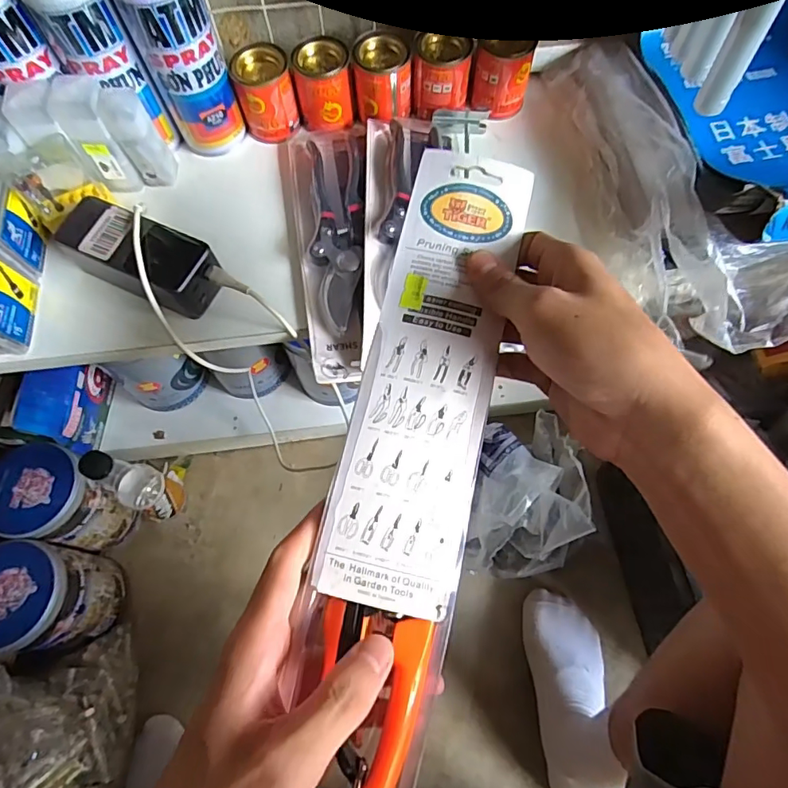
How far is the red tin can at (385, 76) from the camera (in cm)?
48.9
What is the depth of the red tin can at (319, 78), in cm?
49.0
